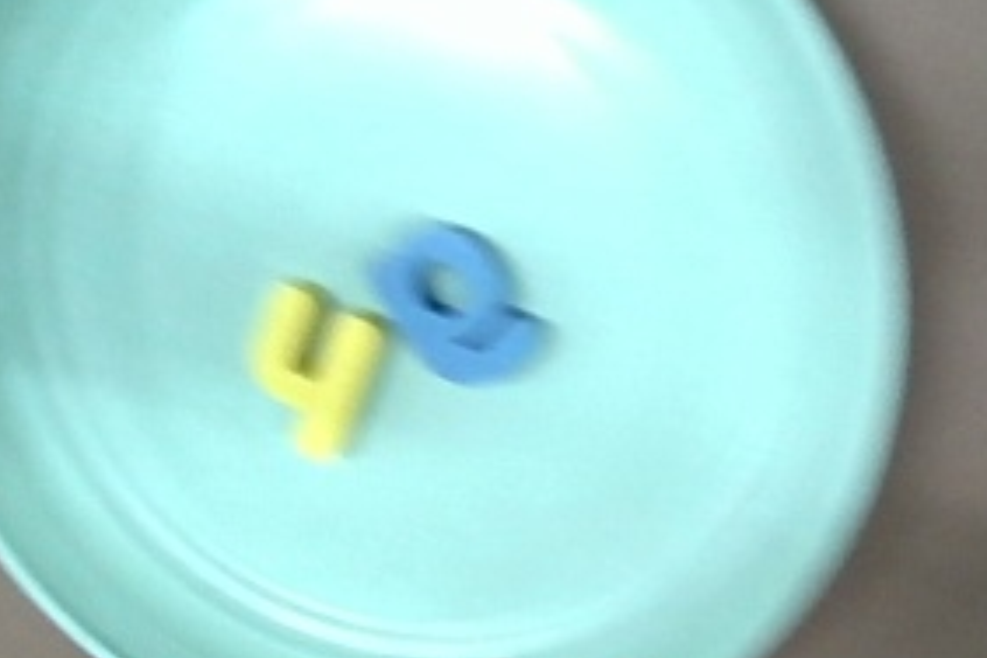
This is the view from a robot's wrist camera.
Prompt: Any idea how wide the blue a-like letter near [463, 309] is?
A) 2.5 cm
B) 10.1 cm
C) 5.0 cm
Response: A

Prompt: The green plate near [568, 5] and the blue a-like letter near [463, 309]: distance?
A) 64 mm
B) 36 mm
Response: A

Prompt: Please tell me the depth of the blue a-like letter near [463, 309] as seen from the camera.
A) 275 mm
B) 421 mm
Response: A

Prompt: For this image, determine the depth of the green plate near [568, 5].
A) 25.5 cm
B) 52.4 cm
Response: A

